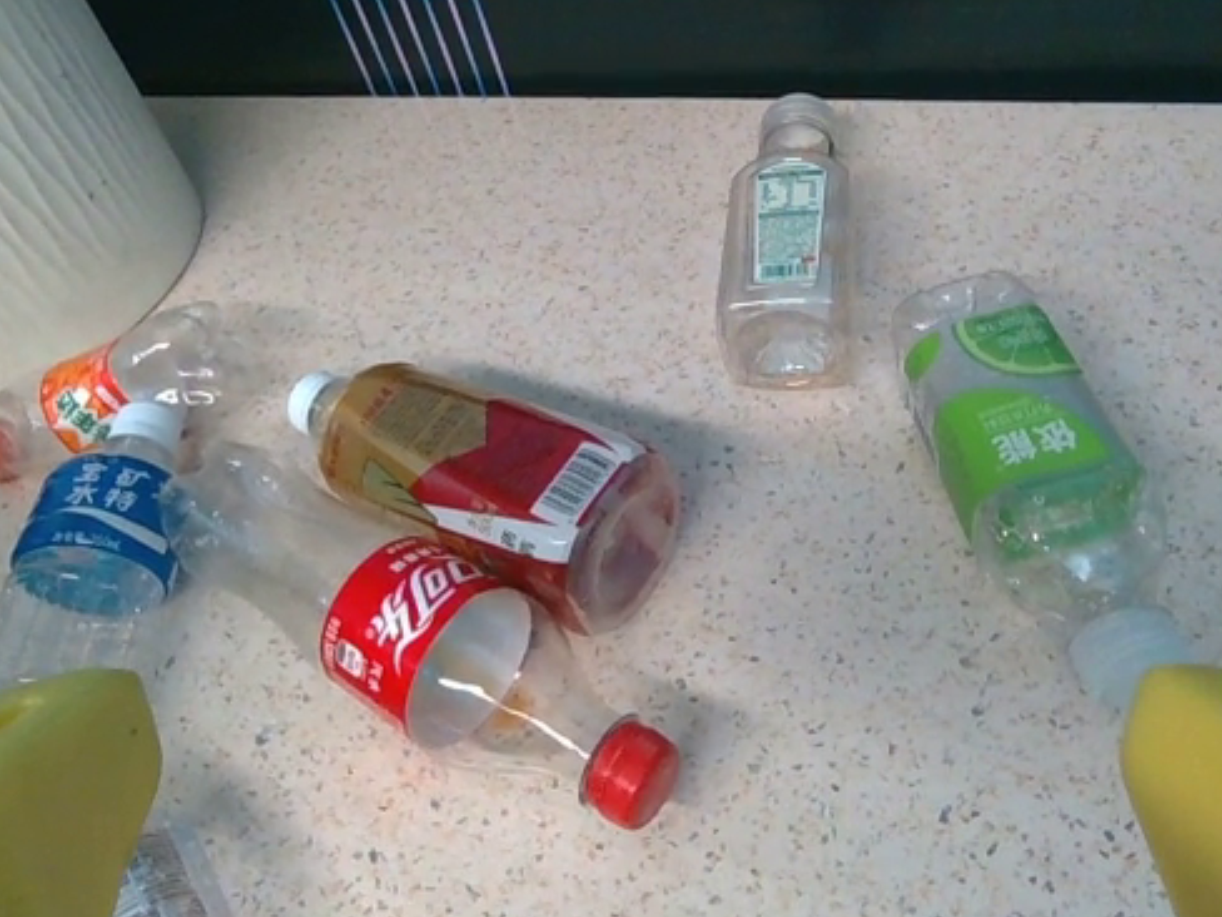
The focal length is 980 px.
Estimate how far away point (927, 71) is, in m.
0.558
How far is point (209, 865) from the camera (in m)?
0.352
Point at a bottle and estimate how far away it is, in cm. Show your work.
Location: (464, 662)
Edge pixels: (378, 709), (465, 563)
Size in pixels = √((465 - 378)² + (709 - 563)²) = 170 px
Actual size ≈ 5.6 cm
Distance = focal length × actual size / size in pixels = 980 × 5.6 / 170 = 32.3 cm
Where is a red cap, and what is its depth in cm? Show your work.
Location: (632, 770)
Edge pixels: (607, 816), (657, 732)
Size in pixels = √((657 - 607)² + (816 - 732)²) = 98 px
Actual size ≈ 2.9 cm
Distance = focal length × actual size / size in pixels = 980 × 2.9 / 98 = 29.0 cm
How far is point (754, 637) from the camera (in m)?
0.364
